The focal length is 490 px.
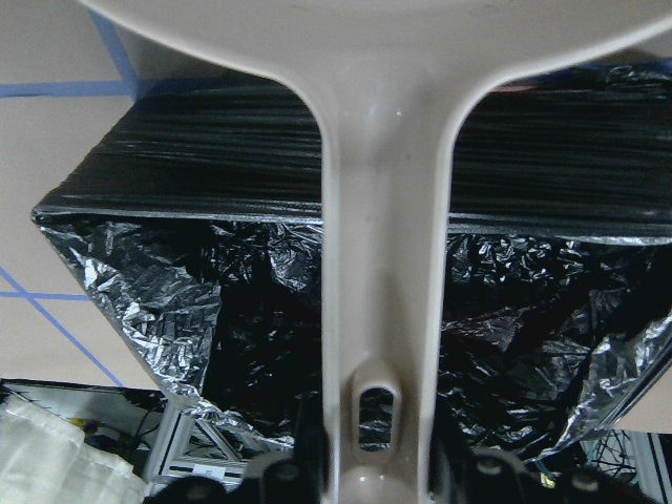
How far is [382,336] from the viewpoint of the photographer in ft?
0.484

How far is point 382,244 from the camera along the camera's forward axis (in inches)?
5.53

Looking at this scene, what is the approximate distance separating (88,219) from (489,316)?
28.8 cm

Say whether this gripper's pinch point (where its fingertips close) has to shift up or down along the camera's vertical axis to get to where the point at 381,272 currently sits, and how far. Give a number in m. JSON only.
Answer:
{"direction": "up", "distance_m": 0.052}

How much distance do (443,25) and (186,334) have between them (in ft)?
0.742

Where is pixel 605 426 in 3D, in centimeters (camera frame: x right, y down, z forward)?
(16.4, 10.6, 29.7)

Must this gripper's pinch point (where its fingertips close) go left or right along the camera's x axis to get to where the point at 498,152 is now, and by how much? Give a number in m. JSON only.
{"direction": "right", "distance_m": 0.059}

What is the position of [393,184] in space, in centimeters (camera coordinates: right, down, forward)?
(1.5, -1.9, 13.5)

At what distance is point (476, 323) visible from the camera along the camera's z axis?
0.388 metres

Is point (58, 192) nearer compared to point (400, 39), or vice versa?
point (400, 39)

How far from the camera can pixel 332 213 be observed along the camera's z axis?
0.423 ft

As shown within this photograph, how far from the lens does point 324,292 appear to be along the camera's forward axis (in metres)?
0.132

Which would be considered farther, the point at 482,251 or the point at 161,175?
the point at 482,251

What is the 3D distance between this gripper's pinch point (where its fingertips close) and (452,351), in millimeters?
244

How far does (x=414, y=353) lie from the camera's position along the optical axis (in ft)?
0.465

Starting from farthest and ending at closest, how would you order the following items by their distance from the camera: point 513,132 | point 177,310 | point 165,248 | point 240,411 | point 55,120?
point 240,411
point 55,120
point 177,310
point 165,248
point 513,132

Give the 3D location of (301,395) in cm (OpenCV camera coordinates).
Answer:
(-2.8, 11.2, 38.6)

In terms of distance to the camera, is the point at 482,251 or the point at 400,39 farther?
the point at 482,251

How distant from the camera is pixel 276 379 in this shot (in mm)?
400

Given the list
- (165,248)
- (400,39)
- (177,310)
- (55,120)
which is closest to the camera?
(400,39)

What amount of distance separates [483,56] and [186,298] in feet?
0.697

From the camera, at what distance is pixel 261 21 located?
0.142m

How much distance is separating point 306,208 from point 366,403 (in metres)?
0.082

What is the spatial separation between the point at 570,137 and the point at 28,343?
0.645 m

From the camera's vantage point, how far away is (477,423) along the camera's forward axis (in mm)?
359

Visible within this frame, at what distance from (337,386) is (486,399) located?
265 mm

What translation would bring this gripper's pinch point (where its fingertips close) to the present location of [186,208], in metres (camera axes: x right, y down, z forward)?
(-0.078, -0.077, 0.052)
